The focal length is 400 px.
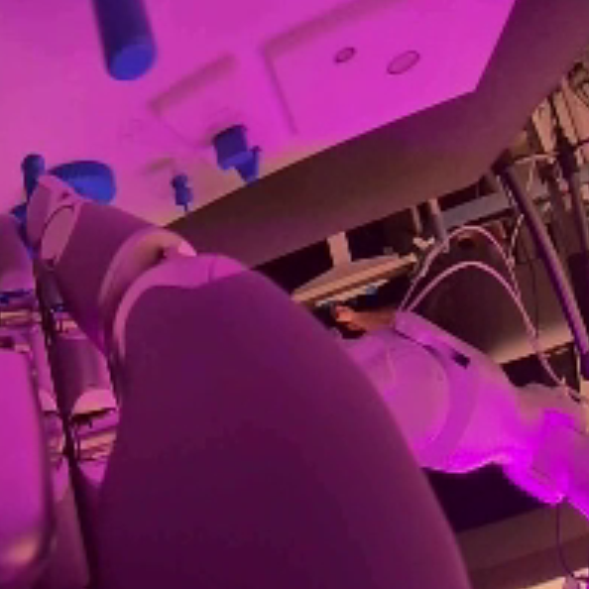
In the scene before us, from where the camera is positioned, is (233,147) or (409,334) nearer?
(233,147)

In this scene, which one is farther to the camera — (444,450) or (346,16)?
(444,450)

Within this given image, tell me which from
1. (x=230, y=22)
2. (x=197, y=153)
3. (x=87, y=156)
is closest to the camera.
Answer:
(x=230, y=22)

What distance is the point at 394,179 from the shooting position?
1.747 feet

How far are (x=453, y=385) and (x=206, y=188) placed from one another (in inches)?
10.71

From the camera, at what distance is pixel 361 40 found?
212mm

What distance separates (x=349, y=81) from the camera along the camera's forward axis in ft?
0.820

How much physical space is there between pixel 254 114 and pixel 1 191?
6.54 inches

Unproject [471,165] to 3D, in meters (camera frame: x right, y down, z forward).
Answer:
(0.268, -0.153, 0.582)

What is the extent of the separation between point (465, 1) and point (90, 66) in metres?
0.209

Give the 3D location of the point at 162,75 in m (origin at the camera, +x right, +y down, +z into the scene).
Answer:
(-0.061, -0.090, 0.185)

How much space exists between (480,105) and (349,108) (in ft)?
0.599

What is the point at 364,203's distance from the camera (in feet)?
1.971

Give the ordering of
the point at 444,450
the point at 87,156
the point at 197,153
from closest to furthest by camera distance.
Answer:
1. the point at 87,156
2. the point at 197,153
3. the point at 444,450

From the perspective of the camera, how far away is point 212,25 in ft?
0.558

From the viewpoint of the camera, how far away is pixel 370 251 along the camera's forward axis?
72.94 inches

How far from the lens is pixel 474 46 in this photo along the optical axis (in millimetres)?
267

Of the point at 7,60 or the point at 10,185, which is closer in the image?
the point at 7,60

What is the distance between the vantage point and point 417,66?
0.264 m

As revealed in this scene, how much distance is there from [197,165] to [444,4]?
7.45 inches

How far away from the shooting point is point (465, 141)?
1.549 ft

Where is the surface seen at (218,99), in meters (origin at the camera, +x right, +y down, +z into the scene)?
(-0.039, -0.091, 0.221)

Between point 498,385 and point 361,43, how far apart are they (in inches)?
12.32
